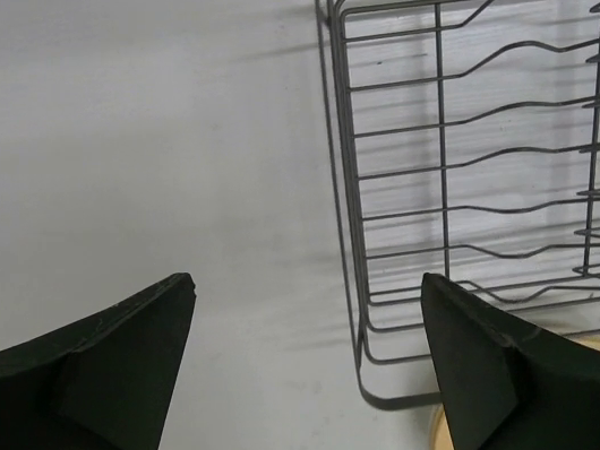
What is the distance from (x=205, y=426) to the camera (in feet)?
1.29

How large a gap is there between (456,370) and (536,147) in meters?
0.27

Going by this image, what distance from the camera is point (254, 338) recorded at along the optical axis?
36.6 centimetres

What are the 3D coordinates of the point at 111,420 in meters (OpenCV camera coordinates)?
(-0.040, 0.041, 0.093)

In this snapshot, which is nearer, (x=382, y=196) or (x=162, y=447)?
(x=382, y=196)

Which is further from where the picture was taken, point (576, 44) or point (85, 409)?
point (576, 44)

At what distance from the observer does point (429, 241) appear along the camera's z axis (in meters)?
0.34

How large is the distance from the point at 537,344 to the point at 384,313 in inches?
11.32

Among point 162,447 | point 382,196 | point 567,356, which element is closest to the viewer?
point 567,356

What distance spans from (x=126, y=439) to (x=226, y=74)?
25.0 cm

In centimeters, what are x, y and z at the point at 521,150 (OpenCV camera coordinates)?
(16.4, -5.5, 31.8)

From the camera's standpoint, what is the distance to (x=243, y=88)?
302 mm

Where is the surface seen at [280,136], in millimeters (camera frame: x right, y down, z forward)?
(-14, -62, 311)

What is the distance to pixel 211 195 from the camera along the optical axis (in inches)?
12.78

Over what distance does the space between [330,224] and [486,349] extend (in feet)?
0.81

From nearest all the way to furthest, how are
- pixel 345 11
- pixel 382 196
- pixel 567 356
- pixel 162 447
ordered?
pixel 567 356, pixel 345 11, pixel 382 196, pixel 162 447

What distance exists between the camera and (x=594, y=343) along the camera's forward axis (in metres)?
0.35

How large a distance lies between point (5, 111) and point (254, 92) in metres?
0.17

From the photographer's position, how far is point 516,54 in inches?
11.65

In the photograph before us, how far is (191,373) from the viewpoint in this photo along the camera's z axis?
37.6cm

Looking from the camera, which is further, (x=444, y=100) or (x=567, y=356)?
(x=444, y=100)

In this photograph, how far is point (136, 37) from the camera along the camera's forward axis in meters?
0.29

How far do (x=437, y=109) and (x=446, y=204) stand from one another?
0.235ft
